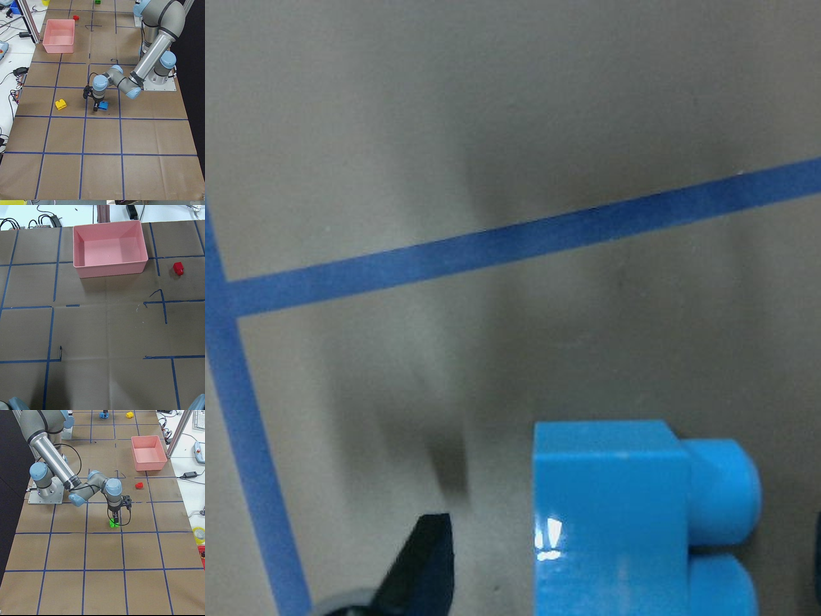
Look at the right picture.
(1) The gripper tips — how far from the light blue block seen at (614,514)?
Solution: The light blue block seen at (614,514) lies roughly 0.026 m from the fingertips.
